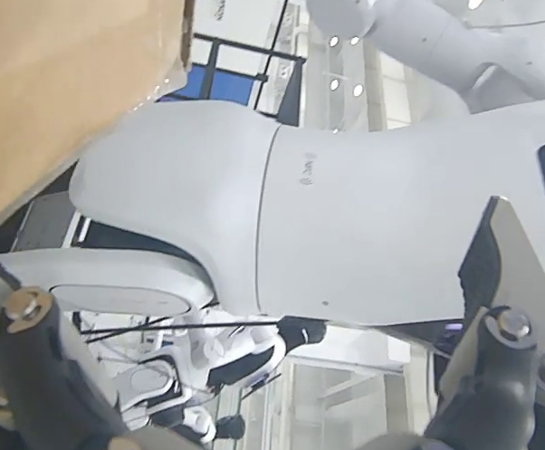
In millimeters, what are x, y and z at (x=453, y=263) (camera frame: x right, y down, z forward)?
(157, 33, 379)

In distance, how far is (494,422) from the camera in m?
0.07

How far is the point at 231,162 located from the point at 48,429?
0.37 meters

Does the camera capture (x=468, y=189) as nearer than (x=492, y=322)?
No

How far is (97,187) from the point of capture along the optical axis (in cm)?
42.3

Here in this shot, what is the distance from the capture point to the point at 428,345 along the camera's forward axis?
441mm

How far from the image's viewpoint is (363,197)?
408 mm

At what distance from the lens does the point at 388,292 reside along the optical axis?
1.335ft

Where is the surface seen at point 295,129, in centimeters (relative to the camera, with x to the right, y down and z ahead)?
(2.5, -10.5, 47.0)

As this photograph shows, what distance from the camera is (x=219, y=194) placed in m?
0.41

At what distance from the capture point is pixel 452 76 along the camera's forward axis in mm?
566

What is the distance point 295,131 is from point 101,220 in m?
0.22

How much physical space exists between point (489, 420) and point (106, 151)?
437mm

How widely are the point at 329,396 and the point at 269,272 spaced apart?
16.684 feet

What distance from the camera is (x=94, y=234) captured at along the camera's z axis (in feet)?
1.48

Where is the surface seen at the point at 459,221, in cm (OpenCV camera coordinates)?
(16.6, -0.3, 38.4)

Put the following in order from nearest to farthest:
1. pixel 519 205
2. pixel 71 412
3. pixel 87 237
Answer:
1. pixel 71 412
2. pixel 519 205
3. pixel 87 237

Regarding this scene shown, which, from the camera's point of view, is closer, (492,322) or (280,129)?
(492,322)

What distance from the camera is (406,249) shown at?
1.291ft

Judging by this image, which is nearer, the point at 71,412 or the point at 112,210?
the point at 71,412

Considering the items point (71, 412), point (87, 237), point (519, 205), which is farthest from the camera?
point (87, 237)

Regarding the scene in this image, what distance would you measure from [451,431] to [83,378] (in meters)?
0.06

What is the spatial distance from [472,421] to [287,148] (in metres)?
0.38
